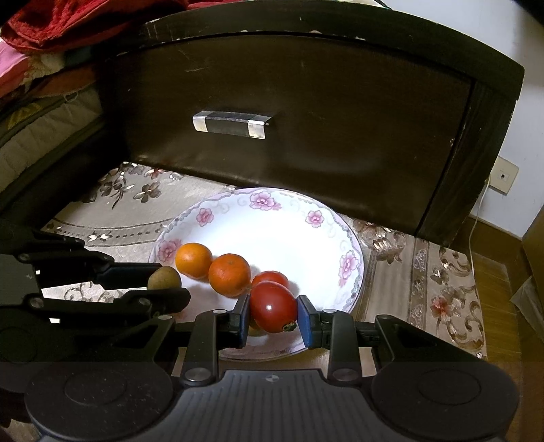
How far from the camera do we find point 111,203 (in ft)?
1.010

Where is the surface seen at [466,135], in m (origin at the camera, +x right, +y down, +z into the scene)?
(0.171, -0.093, 0.161)

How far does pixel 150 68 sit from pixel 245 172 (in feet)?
0.635

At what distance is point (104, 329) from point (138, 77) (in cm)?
32.7

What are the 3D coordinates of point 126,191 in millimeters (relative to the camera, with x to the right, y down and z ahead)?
(-221, -72, 327)

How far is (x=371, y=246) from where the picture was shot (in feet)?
0.817

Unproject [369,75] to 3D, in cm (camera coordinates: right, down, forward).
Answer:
(8.1, -14.0, 17.0)

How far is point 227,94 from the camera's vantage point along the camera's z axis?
9.28 inches

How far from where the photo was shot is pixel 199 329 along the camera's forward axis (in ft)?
0.265

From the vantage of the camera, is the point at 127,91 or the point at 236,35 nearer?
the point at 236,35

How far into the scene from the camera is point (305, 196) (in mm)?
255

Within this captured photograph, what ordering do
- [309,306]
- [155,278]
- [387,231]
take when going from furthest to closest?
[387,231]
[155,278]
[309,306]

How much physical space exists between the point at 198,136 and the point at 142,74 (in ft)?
0.415

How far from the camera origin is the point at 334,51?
0.167 meters

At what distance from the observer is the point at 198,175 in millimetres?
342

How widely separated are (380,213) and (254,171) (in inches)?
6.05

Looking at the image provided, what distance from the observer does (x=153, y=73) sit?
242 millimetres

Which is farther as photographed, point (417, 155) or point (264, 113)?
point (264, 113)

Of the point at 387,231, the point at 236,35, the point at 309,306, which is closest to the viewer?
the point at 309,306

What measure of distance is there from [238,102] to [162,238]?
161 millimetres

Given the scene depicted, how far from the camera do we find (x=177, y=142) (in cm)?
30.9

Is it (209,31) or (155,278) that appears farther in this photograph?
(209,31)

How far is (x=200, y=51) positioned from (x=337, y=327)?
0.926 feet
